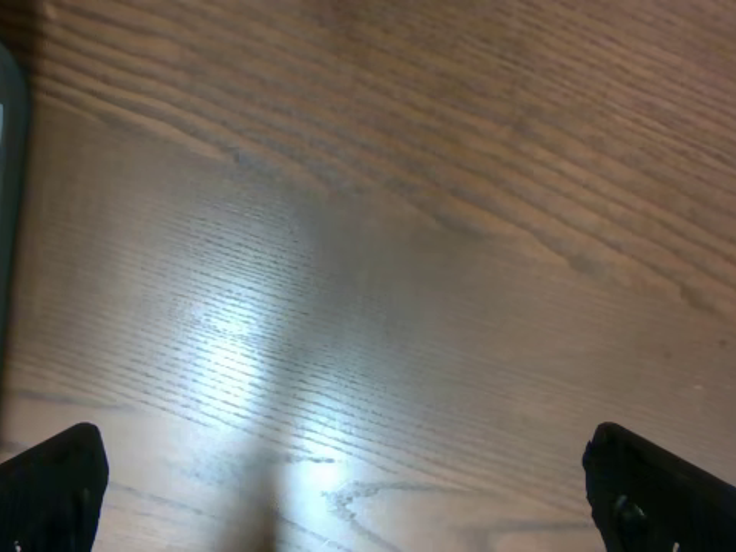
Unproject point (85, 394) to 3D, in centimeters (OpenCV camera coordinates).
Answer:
(-19.5, 8.2, 33.0)

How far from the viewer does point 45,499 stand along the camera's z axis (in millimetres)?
77

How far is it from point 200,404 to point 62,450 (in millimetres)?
271

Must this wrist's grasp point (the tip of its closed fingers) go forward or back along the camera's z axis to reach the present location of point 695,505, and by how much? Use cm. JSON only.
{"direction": "back", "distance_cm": 2.6}

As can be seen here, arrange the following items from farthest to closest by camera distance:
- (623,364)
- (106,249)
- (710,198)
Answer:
(623,364) > (710,198) > (106,249)

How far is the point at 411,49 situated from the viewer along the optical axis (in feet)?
0.93

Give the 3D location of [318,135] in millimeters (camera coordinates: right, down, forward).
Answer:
(-30, -83, 294)

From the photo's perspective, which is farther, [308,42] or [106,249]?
[106,249]

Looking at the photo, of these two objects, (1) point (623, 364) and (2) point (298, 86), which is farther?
(1) point (623, 364)

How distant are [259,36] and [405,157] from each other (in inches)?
4.23

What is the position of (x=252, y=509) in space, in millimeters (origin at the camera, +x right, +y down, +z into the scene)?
(-87, 176, 368)

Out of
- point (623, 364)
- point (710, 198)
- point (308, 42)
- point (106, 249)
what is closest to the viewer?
point (308, 42)

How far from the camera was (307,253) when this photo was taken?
12.34 inches

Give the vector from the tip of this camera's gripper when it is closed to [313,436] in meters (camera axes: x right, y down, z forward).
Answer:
(-0.033, 0.080, 0.258)

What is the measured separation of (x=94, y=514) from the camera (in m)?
0.09

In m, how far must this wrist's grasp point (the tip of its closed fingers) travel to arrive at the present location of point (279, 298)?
0.23

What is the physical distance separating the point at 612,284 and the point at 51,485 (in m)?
0.34

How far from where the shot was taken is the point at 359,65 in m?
0.28

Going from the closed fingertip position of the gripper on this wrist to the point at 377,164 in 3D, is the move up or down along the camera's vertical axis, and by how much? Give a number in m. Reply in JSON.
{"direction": "up", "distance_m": 0.101}

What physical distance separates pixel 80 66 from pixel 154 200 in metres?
0.08

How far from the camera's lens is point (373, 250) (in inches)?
12.47

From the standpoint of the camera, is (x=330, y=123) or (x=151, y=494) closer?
(x=330, y=123)

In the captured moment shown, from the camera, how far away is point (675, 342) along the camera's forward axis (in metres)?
0.35

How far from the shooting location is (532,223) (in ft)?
1.05

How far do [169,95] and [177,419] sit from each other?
0.702 ft

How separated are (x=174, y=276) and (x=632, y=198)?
0.29 meters

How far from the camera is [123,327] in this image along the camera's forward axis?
12.52 inches
